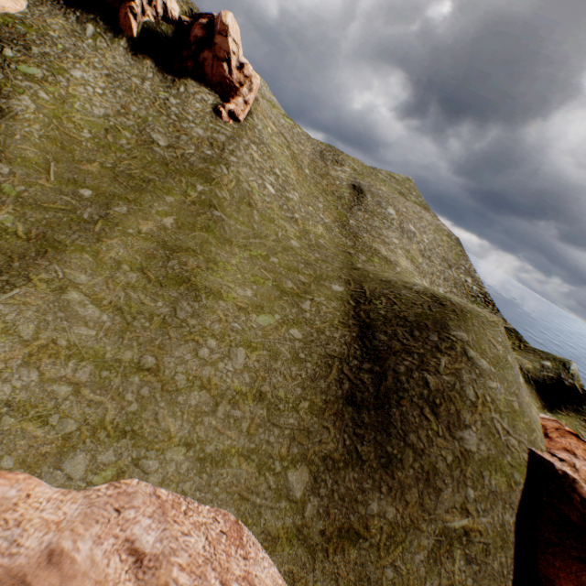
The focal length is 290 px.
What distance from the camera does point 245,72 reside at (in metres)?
38.4

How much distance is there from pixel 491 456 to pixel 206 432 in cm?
1725

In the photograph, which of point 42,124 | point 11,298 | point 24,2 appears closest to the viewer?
point 11,298

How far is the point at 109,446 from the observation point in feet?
42.9

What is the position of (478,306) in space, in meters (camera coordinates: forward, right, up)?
(46.12, 29.19, -2.09)

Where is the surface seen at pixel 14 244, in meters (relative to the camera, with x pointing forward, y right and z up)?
(16.77, -15.95, 2.80)

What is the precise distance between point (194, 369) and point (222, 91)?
3722 centimetres

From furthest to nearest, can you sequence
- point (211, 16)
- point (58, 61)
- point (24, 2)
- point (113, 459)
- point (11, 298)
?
point (211, 16), point (24, 2), point (58, 61), point (11, 298), point (113, 459)

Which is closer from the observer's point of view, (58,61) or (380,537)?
(380,537)

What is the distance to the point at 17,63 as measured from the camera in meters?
25.0

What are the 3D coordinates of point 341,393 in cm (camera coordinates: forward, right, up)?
(1878, 308, -643)

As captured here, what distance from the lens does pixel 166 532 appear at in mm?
11555

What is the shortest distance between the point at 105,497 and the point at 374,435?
13.6 m

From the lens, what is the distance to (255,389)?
1770 cm

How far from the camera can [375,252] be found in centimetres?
3572

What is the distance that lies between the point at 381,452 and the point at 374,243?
2675cm

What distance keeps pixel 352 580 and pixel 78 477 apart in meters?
13.1

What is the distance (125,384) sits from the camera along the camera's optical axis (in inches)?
585

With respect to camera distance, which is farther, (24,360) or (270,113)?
(270,113)

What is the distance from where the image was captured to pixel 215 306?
19797mm

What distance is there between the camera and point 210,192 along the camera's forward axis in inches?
1051

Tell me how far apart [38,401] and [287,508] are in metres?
12.6

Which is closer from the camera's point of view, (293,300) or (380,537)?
(380,537)
